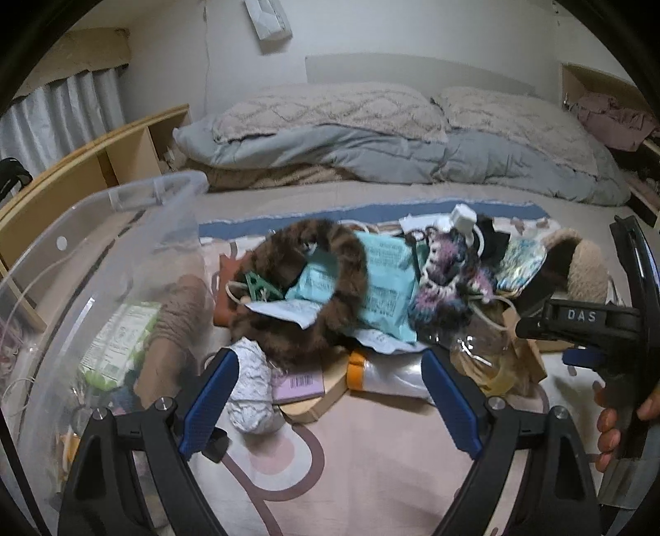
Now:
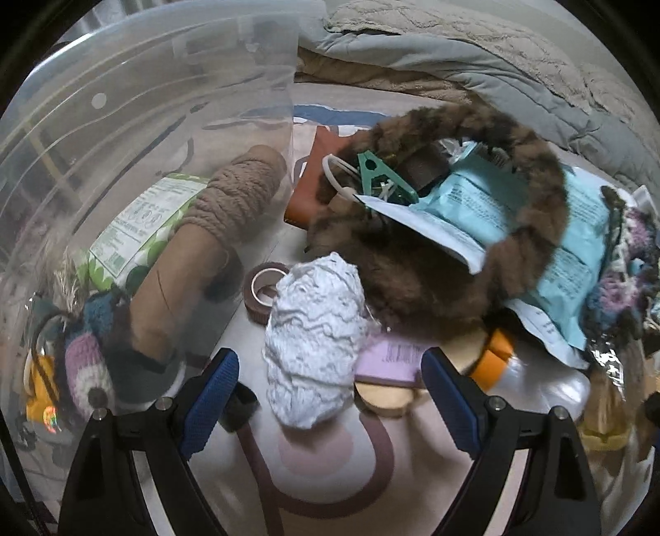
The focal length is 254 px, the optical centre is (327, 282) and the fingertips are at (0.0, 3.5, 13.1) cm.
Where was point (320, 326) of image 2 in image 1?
[244, 374]
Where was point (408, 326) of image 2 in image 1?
[298, 366]
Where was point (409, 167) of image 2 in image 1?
[279, 271]
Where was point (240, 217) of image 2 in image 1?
[187, 328]
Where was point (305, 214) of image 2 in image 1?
[225, 318]
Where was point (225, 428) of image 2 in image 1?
[213, 460]
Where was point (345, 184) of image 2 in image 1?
[242, 295]
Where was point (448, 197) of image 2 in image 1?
[304, 284]
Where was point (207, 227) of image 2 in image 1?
[169, 338]
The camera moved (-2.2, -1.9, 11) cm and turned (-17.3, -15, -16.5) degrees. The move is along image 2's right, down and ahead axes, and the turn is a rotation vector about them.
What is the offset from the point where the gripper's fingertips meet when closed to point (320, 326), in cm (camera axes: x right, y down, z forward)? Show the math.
Same point in image 1: (244, 374)
Lens distortion: too large to triangulate
Depth: about 10.4 cm
Right of the camera = (x - centre x) * depth / focal length = (320 - 327) * 10.4 / 254 = -0.3 cm
Down from the camera = (y - centre y) * depth / focal length = (326 - 282) * 10.4 / 254 = 1.8 cm
Offset = (right, down, depth) - fingertips = (-0.3, 1.8, 10.4) - (0.0, 3.5, 13.1) = (-0.3, -1.7, -2.7) cm
Between the fingers? no
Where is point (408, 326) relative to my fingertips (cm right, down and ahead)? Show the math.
Same point in image 1: (298, 366)
Lens distortion: too large to triangulate
Depth: about 13.8 cm
Right of the camera: about 4.6 cm
Down from the camera: about 2.5 cm
Offset = (right, down, depth) - fingertips = (4.6, 2.5, 13.8) - (0.0, 3.5, 13.1) = (4.6, -1.0, 0.7) cm
Between the fingers? maybe
